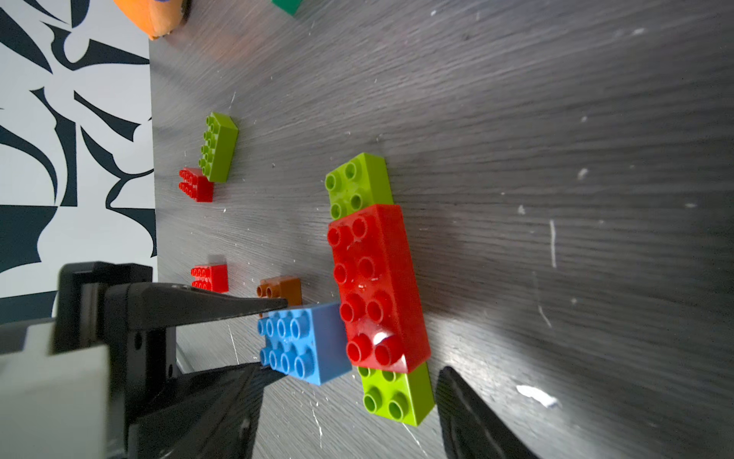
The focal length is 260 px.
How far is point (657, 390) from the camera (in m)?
0.08
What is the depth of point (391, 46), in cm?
14.3
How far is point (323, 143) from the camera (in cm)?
18.6
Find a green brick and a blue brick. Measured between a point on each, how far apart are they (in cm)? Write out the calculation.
Green brick: pixel (358, 184), depth ≈ 13.3 cm
Blue brick: pixel (304, 333), depth ≈ 12.6 cm
Offset across the image ≈ 7.4 cm
Depth offset = 13.3 - 12.6 = 0.7 cm
Total distance = √(offset across the image² + depth offset²) = √(7.4² + 0.7²) = 7.4 cm
